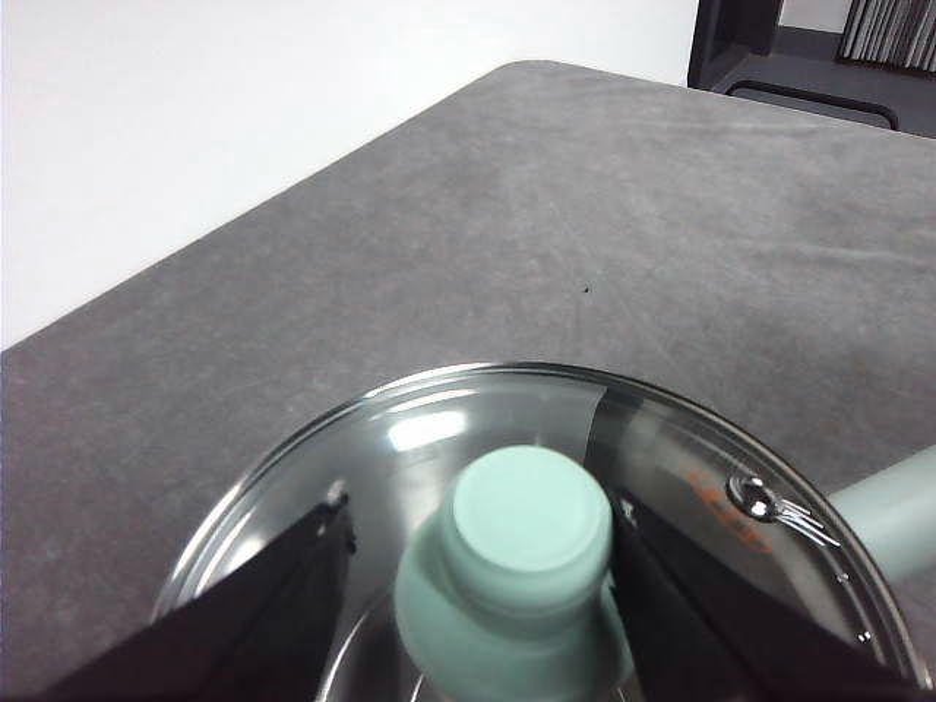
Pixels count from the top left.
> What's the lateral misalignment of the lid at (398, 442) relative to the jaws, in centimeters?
Left 2.4 cm.
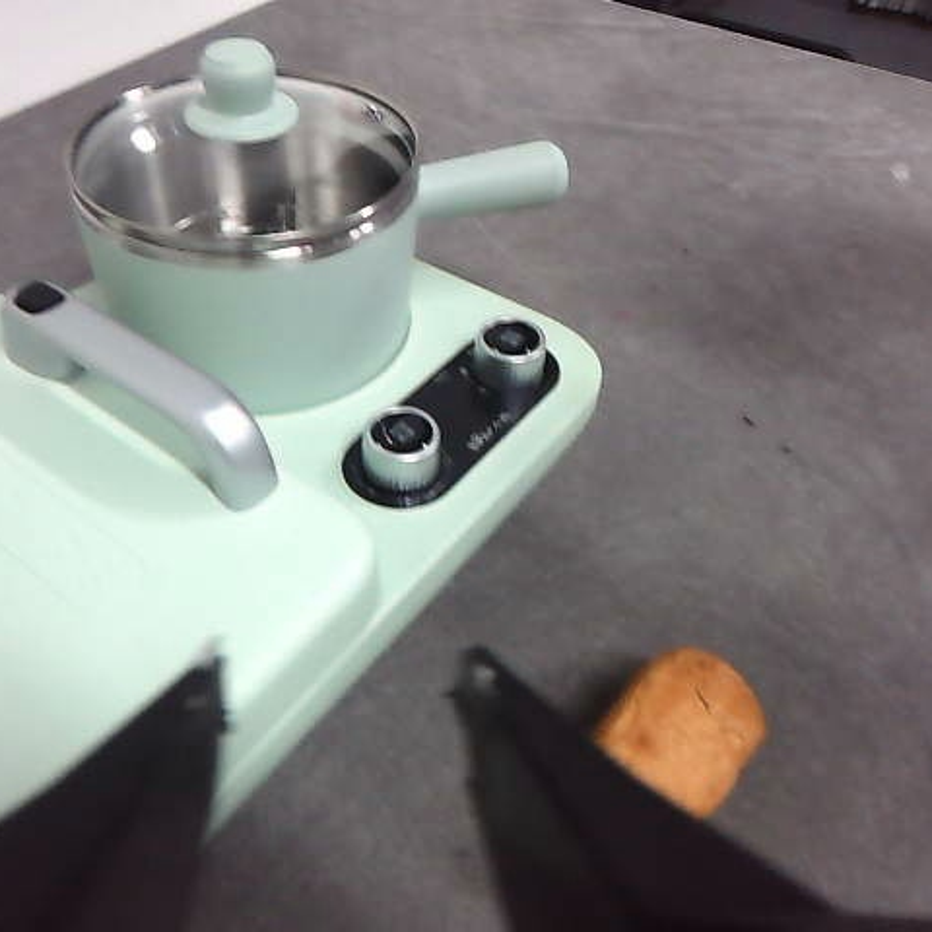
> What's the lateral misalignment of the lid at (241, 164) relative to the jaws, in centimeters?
Left 4.6 cm.
